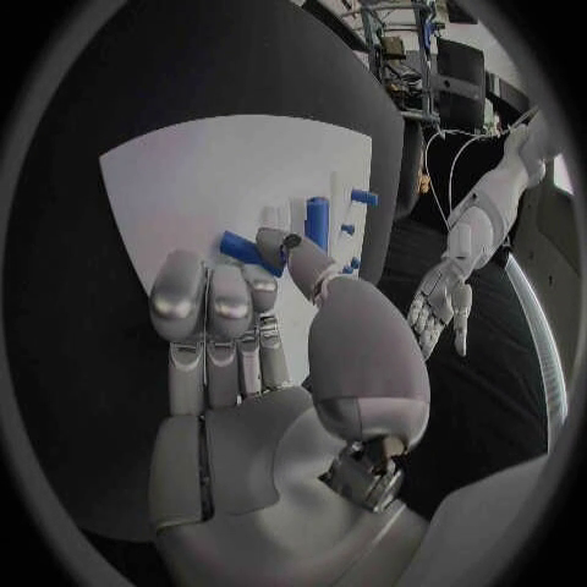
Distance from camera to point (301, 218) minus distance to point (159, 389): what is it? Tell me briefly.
Point (301, 218) sits deeper in the scene than point (159, 389), by 6.4 centimetres.
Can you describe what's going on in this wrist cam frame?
A grey robot hand is in the foreground, with its thumb and fingers around a blue piece over a white panel. More blue and white pieces are on the right side of the panel. A second robot arm and hand hang off to the right against a dark background.
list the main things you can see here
Two robot hands, a white panel, blue and white pieces, some cables and a metal frame in the background.
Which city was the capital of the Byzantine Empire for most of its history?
Constantinople was the Byzantine capital for most of the empire's history.
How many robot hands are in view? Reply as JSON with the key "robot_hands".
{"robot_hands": 2}
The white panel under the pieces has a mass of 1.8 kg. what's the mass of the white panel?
1.8 kg
